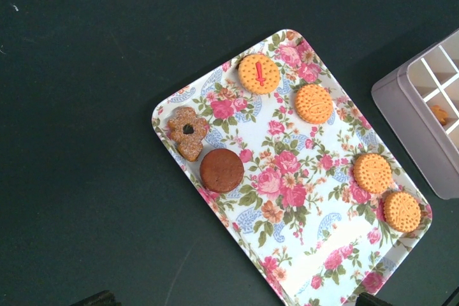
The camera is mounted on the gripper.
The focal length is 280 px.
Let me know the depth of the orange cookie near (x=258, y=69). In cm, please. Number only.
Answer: 30.9
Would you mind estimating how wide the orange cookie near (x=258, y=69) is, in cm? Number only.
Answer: 4.8
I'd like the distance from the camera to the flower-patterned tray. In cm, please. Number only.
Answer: 30.3
